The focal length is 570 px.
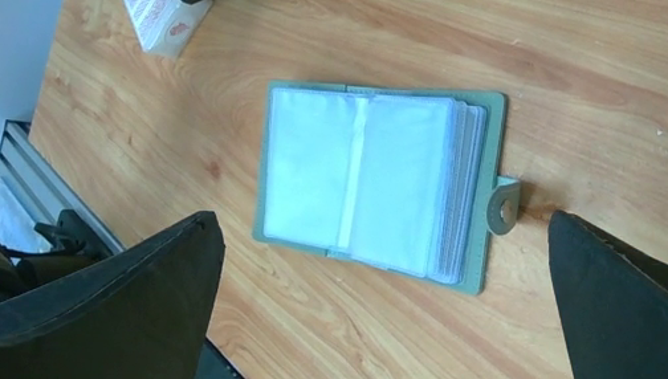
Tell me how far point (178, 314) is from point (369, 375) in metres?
0.23

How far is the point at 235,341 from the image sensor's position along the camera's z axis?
1.379ft

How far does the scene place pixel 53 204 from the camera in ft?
2.07

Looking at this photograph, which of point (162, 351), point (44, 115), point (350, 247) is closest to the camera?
point (162, 351)

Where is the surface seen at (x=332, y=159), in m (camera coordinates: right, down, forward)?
(0.000, -0.018, 0.336)

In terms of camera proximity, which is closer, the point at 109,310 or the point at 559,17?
the point at 109,310

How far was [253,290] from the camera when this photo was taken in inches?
16.09

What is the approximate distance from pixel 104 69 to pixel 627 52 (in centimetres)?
48.9

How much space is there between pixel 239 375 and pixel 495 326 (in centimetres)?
20.9

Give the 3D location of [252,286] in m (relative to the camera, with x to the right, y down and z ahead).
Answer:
(-0.056, 0.068, 0.410)

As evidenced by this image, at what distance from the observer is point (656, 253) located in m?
0.23

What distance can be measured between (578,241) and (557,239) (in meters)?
0.01

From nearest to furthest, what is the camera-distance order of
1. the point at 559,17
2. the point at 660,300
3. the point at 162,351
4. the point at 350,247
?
1. the point at 660,300
2. the point at 162,351
3. the point at 559,17
4. the point at 350,247

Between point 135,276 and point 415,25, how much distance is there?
0.836ft

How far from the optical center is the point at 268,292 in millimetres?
398

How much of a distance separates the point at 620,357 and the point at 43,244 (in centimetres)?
65.2

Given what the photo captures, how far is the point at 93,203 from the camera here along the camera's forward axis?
574mm

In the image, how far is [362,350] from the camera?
0.34 metres

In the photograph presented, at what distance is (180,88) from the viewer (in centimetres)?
48.0

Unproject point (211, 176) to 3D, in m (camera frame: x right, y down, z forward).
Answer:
(-0.093, -0.010, 0.447)

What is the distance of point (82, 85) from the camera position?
603 millimetres

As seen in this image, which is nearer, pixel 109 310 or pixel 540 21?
pixel 109 310

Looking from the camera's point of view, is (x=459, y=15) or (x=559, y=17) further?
(x=459, y=15)
